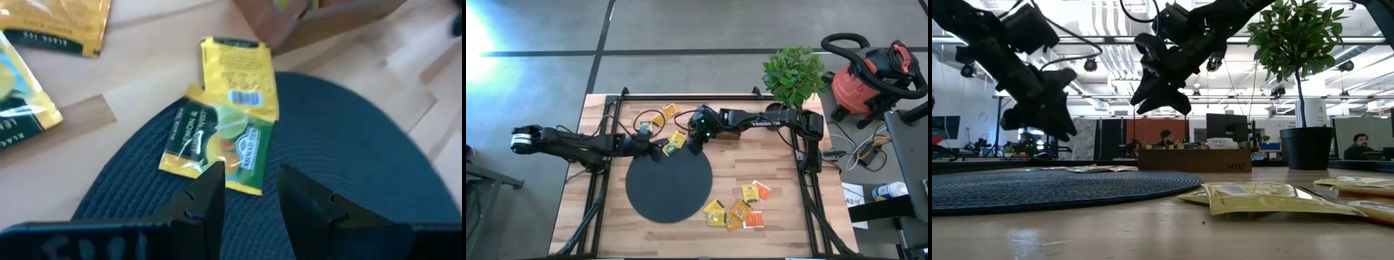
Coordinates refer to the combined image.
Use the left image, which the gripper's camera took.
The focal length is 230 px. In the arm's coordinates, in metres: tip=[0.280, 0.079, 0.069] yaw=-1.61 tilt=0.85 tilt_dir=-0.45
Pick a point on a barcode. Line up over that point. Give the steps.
Barcode: pixel (245, 98)
Going straight down, the gripper lands at: (209, 193)
Error right in the picture ≈ 0.023 m
Error up in the picture ≈ 0.076 m
Picture right, in the arm's axes = (cos(yaw), sin(yaw)) = (cos(-1.61), sin(-1.61)) = (-0.039, -0.999)
Picture up, in the arm's axes = (-sin(yaw), cos(yaw)) = (0.999, -0.039)
Move = error right × picture right + error up × picture up = 0.023 × (-0.039, -0.999) + 0.076 × (0.999, -0.039) = (0.075, -0.026) m
New position = tip + move = (0.280, 0.079) + (0.075, -0.026) = (0.355, 0.053) m
Length of the move = √(0.075² + (-0.026)²) = 0.079 m
Lined up already (within 0.02 m)? 0.079 ≥ 0.02, so no
